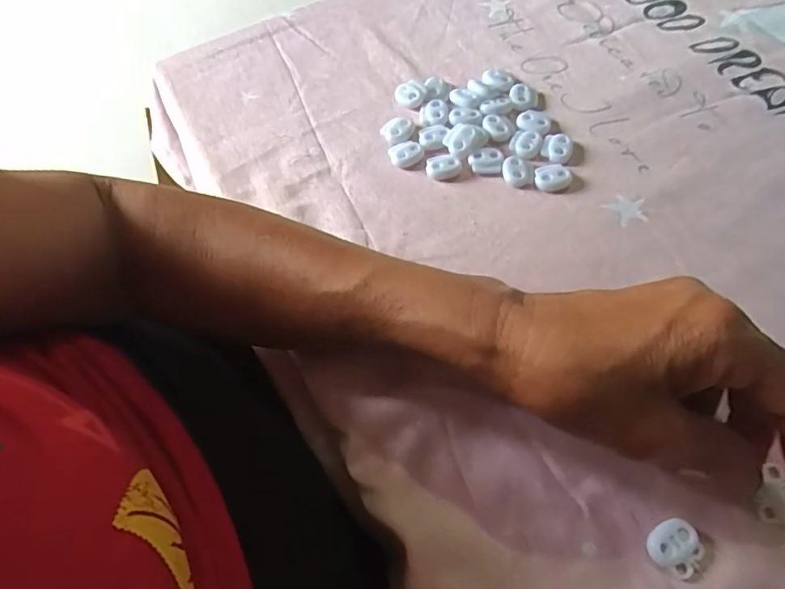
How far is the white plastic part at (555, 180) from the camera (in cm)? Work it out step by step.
Edges: (534, 178), (572, 178)
Actual size ≈ 2.4 cm
Size in the image = 572 - 534 = 38 px
Focal length ≈ 550 px
Depth = focal length × actual size / size in the image = 550 × 2.4 / 38 = 34.7 cm
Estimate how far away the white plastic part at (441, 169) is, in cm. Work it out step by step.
Edges: (425, 167), (462, 167)
Actual size ≈ 2.3 cm
Size in the image = 462 - 425 = 37 px
Depth = focal length × actual size / size in the image = 550 × 2.3 / 37 = 34.2 cm
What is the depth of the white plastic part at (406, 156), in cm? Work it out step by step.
Edges: (390, 160), (423, 149)
Actual size ≈ 2.3 cm
Size in the image = √((423 - 390)² + (160 - 149)²) = 35 px
Depth = focal length × actual size / size in the image = 550 × 2.3 / 35 = 36.1 cm
